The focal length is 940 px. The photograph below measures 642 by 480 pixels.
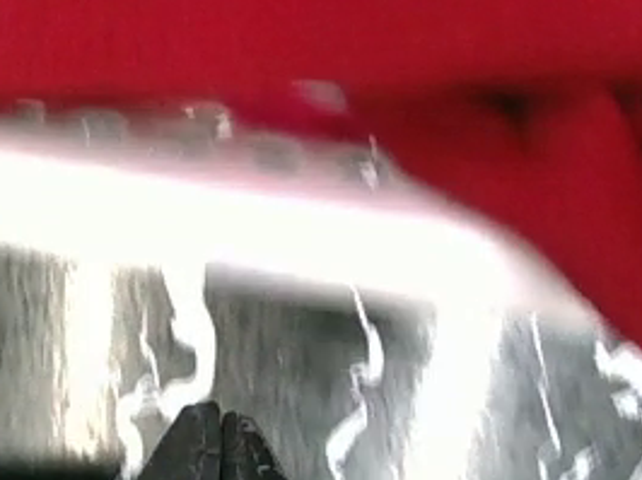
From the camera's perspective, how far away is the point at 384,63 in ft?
0.376

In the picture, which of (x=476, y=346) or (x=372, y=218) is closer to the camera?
(x=372, y=218)

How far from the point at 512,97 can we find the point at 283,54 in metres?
0.028

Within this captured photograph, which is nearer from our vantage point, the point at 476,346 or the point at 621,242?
the point at 621,242

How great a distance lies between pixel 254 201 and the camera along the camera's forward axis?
107 millimetres

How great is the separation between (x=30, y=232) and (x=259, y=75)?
0.108ft

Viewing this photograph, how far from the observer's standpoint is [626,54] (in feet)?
0.366

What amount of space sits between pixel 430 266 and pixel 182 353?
4.08 inches

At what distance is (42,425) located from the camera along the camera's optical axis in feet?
0.667

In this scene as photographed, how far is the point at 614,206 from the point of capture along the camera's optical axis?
0.101 metres

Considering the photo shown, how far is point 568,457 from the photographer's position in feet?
0.660

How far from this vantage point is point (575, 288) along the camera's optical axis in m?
0.101

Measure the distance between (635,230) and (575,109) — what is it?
16 mm

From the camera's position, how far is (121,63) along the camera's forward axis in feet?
0.375

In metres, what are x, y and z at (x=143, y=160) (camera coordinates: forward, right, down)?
(0.109, -0.021, -0.009)

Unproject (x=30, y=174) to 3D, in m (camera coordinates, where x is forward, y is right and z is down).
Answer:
(0.106, -0.033, -0.007)

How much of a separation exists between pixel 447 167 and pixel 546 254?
0.051 ft

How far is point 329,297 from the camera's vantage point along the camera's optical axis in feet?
0.641

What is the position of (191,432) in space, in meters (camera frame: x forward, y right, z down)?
(0.125, -0.018, 0.026)

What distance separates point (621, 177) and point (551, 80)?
1.6 centimetres
